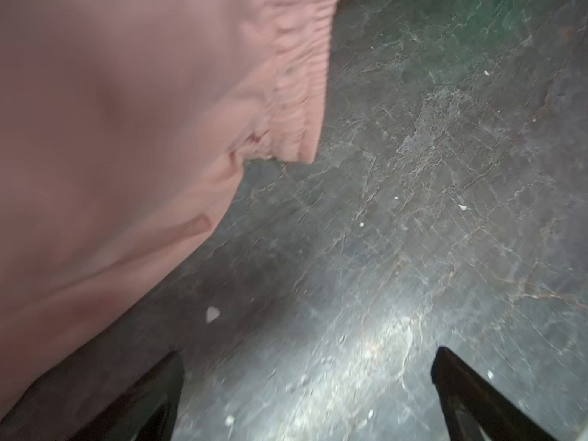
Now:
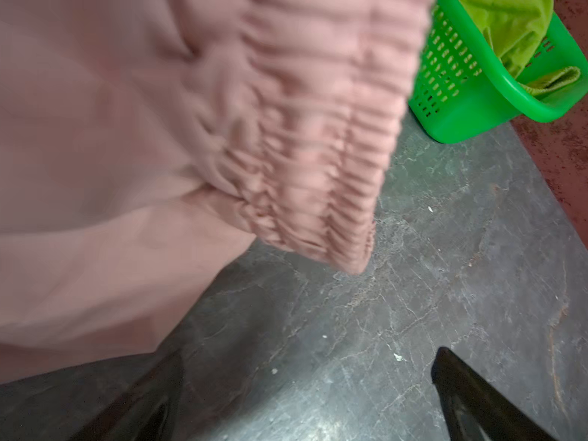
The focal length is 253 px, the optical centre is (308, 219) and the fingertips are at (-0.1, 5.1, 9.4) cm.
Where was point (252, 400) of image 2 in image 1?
[349, 243]
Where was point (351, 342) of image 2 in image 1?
[419, 200]
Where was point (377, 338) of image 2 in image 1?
[442, 194]
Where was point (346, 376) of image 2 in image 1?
[418, 224]
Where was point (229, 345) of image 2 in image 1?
[326, 209]
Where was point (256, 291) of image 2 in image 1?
[336, 171]
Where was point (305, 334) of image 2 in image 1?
[380, 197]
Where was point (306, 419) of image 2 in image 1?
[392, 252]
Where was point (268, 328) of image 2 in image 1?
[351, 195]
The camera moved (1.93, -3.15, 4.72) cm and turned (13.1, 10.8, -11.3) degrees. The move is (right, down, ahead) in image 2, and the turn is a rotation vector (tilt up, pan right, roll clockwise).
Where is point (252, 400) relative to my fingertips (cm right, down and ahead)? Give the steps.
In image 1: (349, 243)
Lens distortion: small, but non-square pixels can throw off triangulation
Depth by eye ≈ 14.4 cm
Right of the camera ≈ -3.2 cm
Down from the camera ≈ 9.6 cm
Offset = (right, down, depth) − fingertips = (-3.2, 9.6, 14.4) − (-0.1, 5.1, 9.4) = (-3.1, 4.5, 5.0) cm
If I closed now, would that point be between the fingertips? no
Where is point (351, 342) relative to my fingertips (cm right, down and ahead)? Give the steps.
In image 1: (419, 200)
Lens distortion: small, but non-square pixels can throw off triangulation
Depth by eye ≈ 17.9 cm
Right of the camera ≈ 3.0 cm
Down from the camera ≈ 8.2 cm
Offset = (right, down, depth) − fingertips = (3.0, 8.2, 17.9) − (-0.1, 5.1, 9.4) = (3.1, 3.1, 8.5) cm
If I closed now, would that point be between the fingertips? no
